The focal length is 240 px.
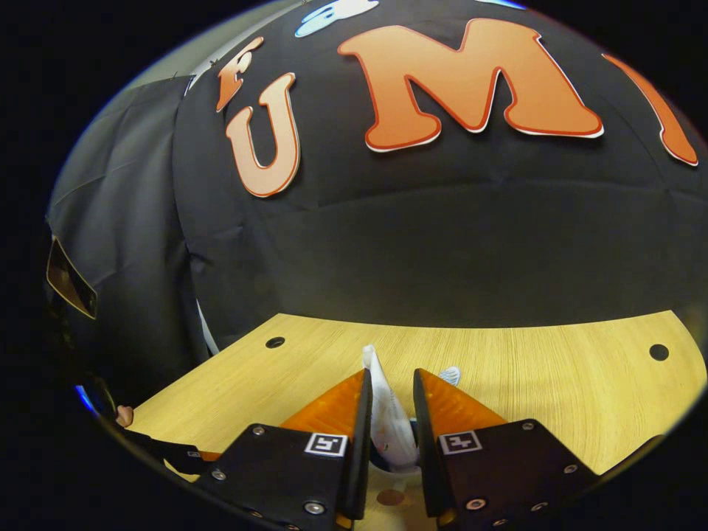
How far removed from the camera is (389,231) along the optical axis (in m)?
0.397

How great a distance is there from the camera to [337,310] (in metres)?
0.575

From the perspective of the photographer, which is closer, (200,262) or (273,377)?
(273,377)

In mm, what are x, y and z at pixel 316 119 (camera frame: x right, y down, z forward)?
(-79, -299, 351)

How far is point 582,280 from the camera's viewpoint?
0.796ft

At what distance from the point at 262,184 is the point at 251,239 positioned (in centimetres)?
18.6

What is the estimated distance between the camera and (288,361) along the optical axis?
0.452 metres

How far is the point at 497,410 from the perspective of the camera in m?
0.206

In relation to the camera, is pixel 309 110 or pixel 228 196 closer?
pixel 309 110

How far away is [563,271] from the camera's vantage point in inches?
10.25

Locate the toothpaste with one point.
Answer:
(387, 420)

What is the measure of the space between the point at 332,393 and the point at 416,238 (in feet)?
1.039

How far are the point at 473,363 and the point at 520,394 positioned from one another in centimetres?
11.0

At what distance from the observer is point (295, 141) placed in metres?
0.396

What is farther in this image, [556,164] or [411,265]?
[411,265]

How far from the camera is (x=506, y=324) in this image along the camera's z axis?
362mm

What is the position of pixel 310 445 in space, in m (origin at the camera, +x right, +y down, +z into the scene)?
(-0.019, 0.073, 0.061)

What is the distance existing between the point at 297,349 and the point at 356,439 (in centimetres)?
46.6
